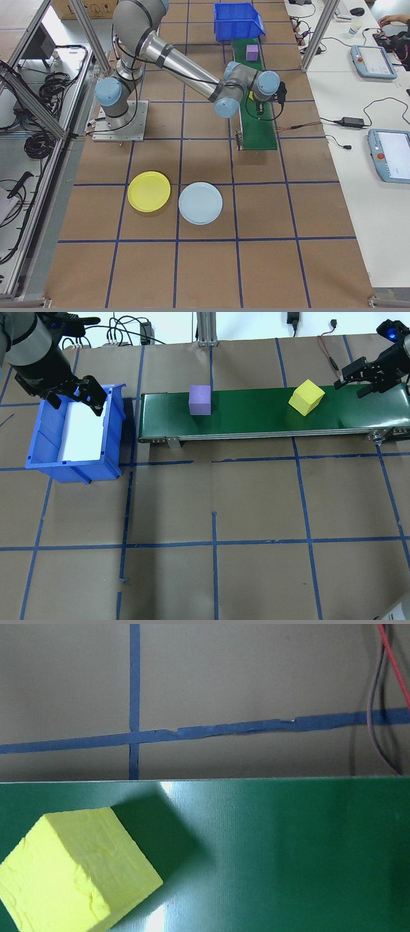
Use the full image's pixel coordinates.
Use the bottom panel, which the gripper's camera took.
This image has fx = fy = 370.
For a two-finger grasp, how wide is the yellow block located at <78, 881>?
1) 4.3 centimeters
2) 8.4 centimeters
2
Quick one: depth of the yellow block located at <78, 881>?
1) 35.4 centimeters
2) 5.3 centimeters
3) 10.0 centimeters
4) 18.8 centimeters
4
